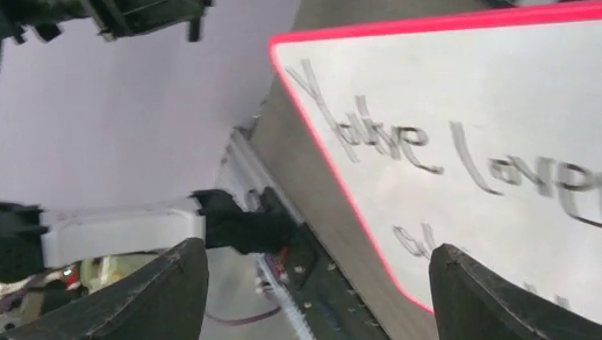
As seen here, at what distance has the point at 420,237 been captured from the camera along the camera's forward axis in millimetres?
396

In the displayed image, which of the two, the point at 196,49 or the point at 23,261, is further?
the point at 196,49

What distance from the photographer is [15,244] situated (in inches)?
22.66

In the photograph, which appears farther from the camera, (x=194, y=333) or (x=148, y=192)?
(x=148, y=192)

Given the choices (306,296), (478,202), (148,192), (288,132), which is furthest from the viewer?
(148,192)

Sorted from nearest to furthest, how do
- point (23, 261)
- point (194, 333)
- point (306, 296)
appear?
point (194, 333) < point (23, 261) < point (306, 296)

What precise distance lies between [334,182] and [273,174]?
0.593 ft

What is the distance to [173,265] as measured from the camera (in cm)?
12.0

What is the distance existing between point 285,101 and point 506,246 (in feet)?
1.979

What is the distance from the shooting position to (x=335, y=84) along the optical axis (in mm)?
354

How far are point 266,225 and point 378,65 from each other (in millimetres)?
486

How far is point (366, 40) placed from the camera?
288 millimetres

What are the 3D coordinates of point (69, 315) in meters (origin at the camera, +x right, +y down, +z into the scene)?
(-0.042, 0.026, 0.092)

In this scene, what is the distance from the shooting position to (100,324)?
0.085 metres

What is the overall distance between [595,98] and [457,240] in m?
0.179

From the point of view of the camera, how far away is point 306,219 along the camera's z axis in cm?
75.2

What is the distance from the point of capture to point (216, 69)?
3.120 ft

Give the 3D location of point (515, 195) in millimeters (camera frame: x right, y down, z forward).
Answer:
(114, 14, 262)

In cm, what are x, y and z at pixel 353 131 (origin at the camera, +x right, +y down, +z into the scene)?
(4.0, -2.8, 37.6)

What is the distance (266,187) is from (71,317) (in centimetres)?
77.7

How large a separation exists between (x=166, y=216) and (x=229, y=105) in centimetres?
38.5

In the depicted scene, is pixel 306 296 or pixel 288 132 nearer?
pixel 306 296

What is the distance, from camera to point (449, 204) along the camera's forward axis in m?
0.327
